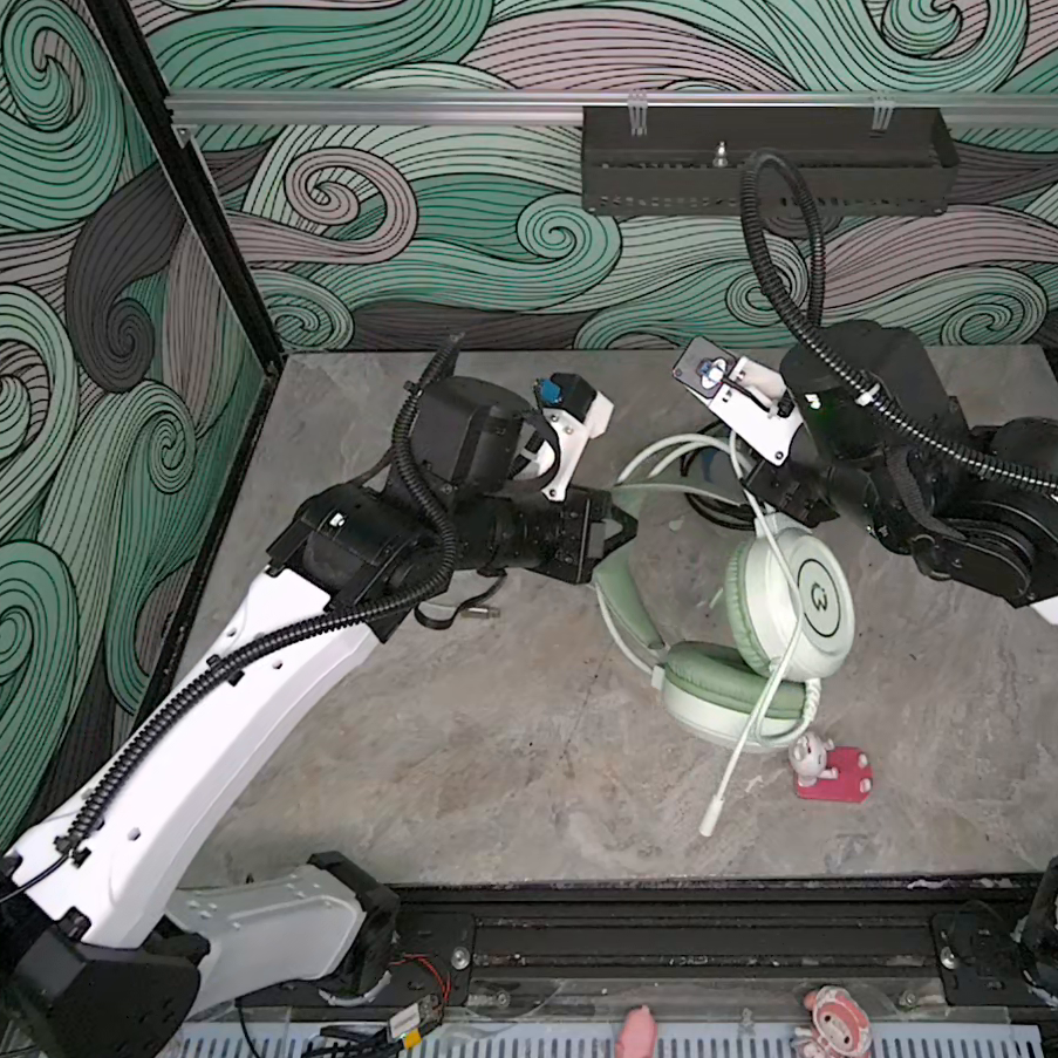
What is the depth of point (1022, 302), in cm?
124.1
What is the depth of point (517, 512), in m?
0.58
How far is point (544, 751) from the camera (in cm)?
87.5
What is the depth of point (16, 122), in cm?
78.0
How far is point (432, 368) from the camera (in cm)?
53.2
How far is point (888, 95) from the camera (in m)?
0.98
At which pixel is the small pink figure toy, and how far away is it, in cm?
(637, 1041), 70.0 cm
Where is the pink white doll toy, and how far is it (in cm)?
(839, 1032), 68.5 cm
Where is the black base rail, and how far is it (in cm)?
(1016, 935), 74.9 cm
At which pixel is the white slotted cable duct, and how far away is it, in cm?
(939, 1048), 71.2 cm
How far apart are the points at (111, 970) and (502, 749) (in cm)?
51.6
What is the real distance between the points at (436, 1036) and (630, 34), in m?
0.97
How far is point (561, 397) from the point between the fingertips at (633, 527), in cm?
13.7
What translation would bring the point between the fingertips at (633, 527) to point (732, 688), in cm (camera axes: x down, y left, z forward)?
8.4, -6.5, -15.4
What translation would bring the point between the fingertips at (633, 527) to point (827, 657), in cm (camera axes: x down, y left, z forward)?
6.4, -12.5, -15.6
